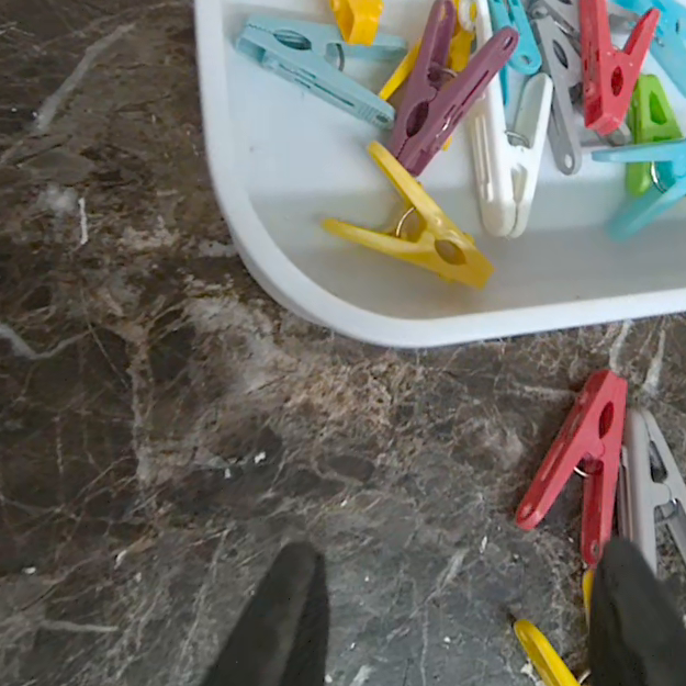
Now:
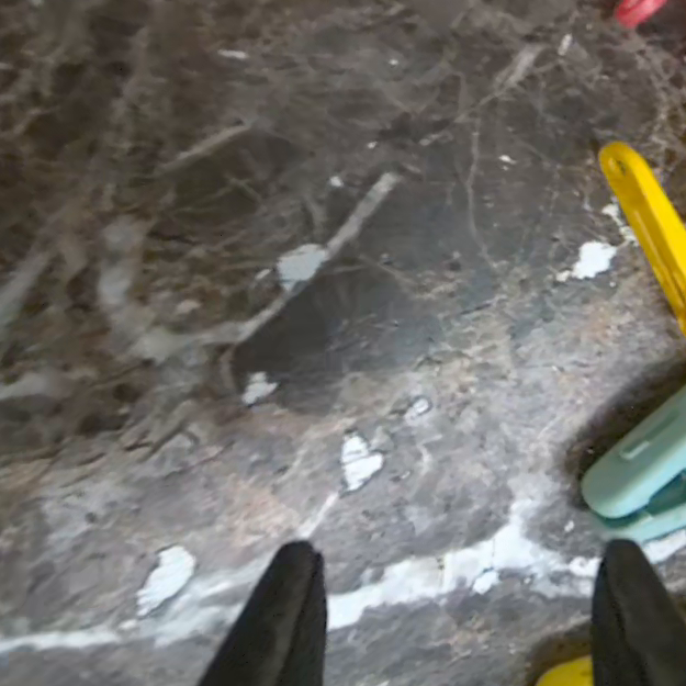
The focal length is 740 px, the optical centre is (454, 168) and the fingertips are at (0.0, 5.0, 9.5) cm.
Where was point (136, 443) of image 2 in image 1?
out of view
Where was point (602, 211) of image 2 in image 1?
[521, 671]
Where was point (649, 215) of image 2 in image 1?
[552, 675]
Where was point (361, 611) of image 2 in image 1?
out of view
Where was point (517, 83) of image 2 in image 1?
[452, 580]
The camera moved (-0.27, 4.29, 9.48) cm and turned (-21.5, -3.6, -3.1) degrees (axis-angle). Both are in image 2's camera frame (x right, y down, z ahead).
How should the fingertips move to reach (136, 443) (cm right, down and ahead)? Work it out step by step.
In image 1: out of view, so can't triangulate
Depth: about 13.1 cm
Right of the camera: about -5.6 cm
Down from the camera: about 4.6 cm
From the fingertips = (right, down, depth) - fingertips = (-5.6, 4.6, 13.1) - (0.0, 5.0, 9.5) = (-5.6, -0.4, 3.6) cm
Would closing now pinch that exact spot? no
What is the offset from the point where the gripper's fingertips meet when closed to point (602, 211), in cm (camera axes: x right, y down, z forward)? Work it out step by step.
In image 1: (521, 671)
Lens distortion: small, but non-square pixels can throw off triangulation
Depth: about 16.2 cm
Right of the camera = (x - centre x) * depth / focal length = (602 - 454) * 16.2 / 740 = 3.2 cm
Down from the camera = (y - centre y) * depth / focal length = (211 - 168) * 16.2 / 740 = 0.9 cm
From the fingertips = (right, down, depth) - fingertips = (3.2, 0.9, 16.2) - (0.0, 5.0, 9.5) = (3.2, -4.1, 6.7) cm
Would closing now pinch that exact spot? no
